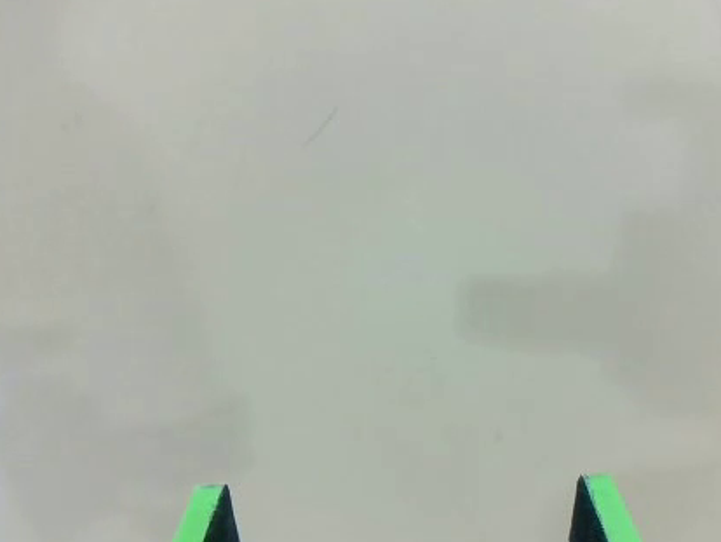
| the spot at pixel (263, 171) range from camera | 35.3 centimeters |
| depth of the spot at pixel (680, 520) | 31.3 centimeters |
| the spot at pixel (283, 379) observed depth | 36.5 centimeters |
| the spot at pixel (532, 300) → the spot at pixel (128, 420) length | 27.1 centimeters |
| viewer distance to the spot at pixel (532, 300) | 32.3 centimeters |
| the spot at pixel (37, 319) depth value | 41.0 centimeters |
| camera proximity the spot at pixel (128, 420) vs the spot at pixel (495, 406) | the spot at pixel (495, 406) |
